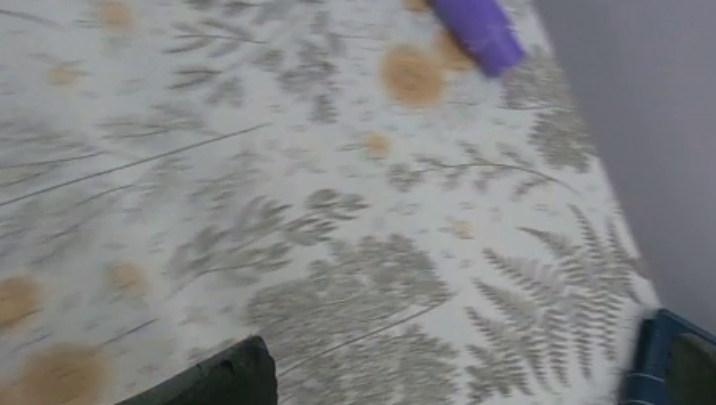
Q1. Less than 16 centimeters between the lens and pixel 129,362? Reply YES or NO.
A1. NO.

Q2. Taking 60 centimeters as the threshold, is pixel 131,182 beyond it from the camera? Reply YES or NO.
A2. NO.

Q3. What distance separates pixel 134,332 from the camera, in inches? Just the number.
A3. 12.5

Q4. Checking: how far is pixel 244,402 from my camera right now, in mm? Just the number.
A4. 133

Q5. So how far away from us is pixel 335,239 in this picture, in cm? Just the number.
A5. 36.4

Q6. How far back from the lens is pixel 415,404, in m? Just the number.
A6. 0.348

